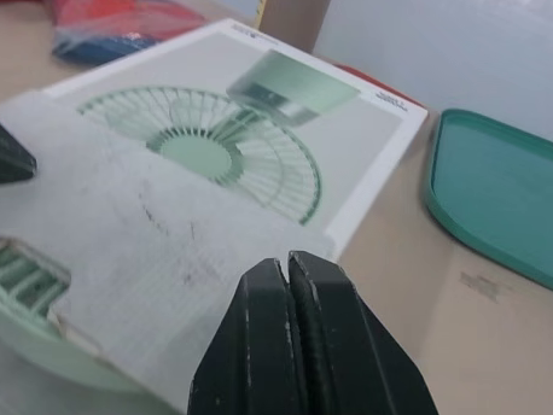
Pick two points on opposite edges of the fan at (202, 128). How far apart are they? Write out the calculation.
Actual size ≈ 10.1 cm
Endpoints: (124, 89), (320, 187)
Size in the image = sqrt((320 - 124)^2 + (187 - 89)^2) = 219 px
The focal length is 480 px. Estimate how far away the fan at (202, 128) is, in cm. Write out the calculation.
Distance from the camera = focal length * actual size / size in the image = 480 * 10.1 / 219 = 22.1 cm
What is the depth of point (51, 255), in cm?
13.9
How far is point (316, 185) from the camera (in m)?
0.20
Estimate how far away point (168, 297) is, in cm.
13.1
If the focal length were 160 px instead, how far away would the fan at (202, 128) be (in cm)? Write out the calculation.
Distance from the camera = focal length * actual size / size in the image = 160 * 10.1 / 219 = 7.4 cm
